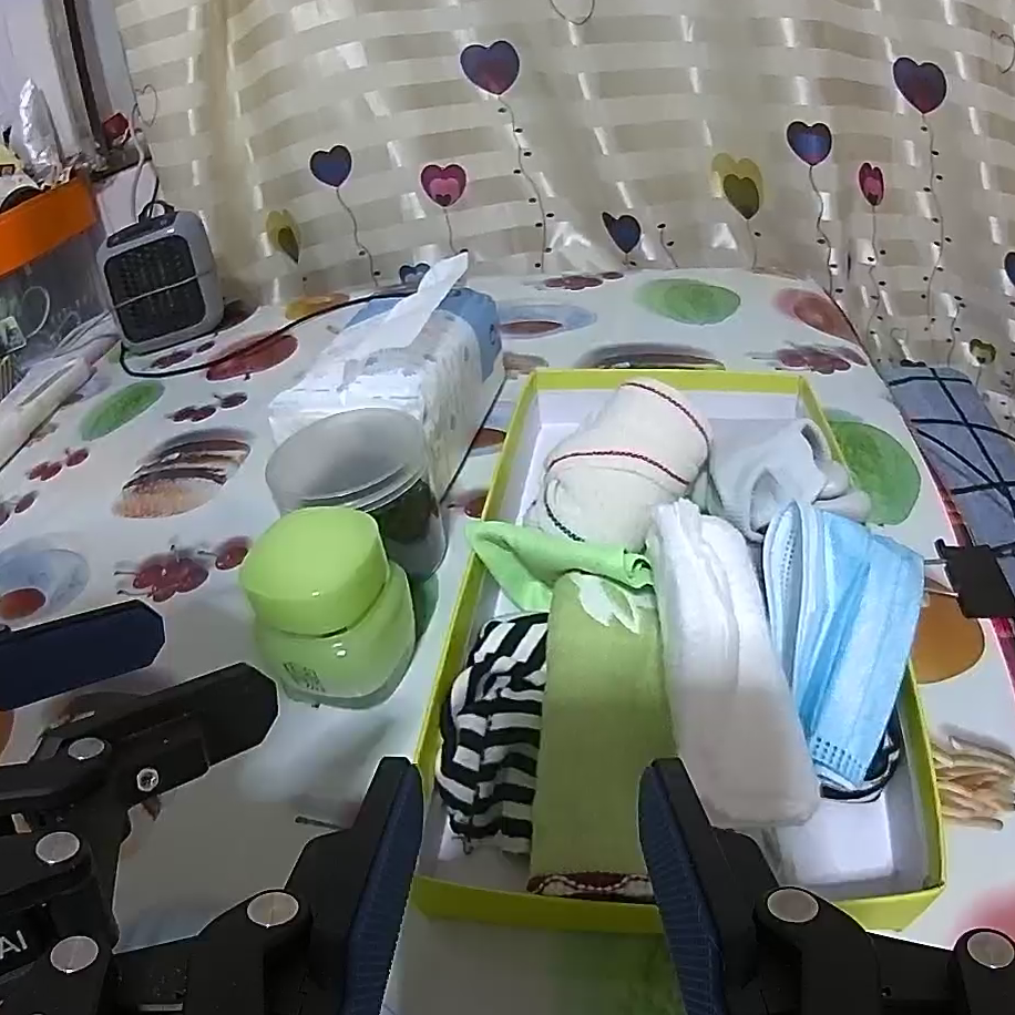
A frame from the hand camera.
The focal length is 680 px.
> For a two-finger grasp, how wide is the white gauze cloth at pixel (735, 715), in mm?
30 mm
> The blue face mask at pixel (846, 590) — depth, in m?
0.193 m
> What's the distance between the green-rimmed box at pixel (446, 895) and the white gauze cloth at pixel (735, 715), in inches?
3.6 in
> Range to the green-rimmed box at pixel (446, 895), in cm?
17.4 cm
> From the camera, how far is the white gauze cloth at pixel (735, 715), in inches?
6.5 in
